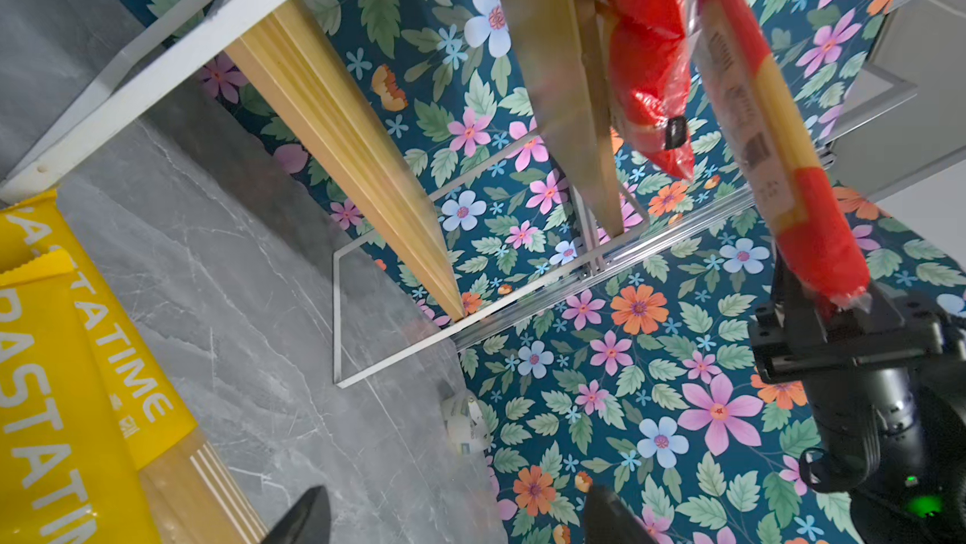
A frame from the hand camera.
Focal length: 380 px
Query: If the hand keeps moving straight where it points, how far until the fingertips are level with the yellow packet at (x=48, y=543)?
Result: 3.0 centimeters
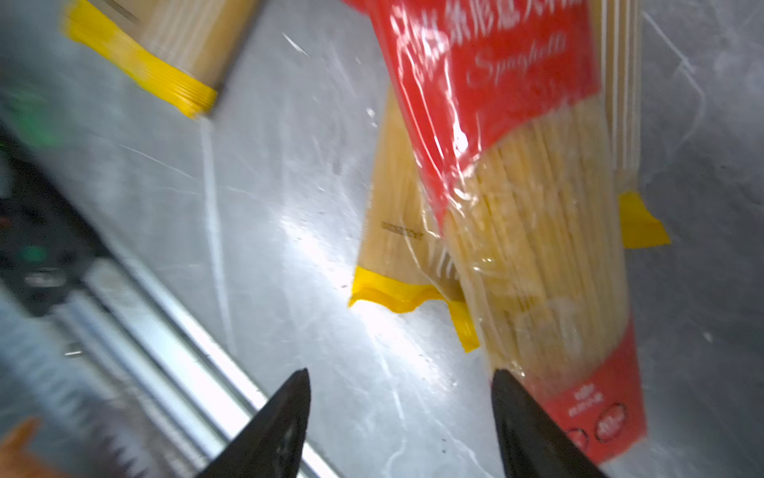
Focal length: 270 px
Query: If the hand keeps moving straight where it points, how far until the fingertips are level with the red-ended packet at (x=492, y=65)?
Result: 4.2 centimeters
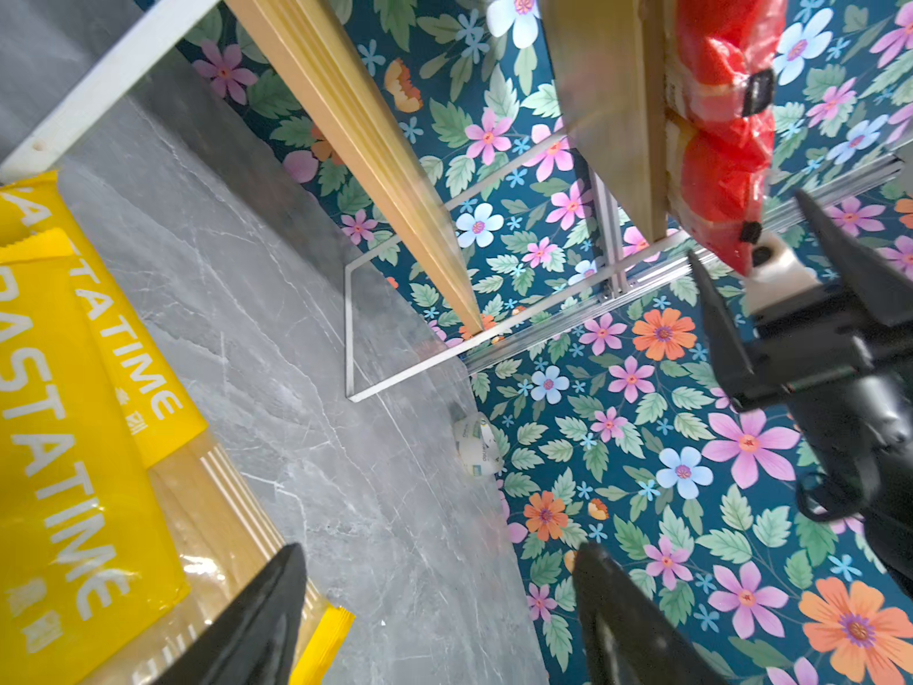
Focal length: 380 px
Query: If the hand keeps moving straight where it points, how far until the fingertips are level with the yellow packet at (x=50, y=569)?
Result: 2.8 centimeters
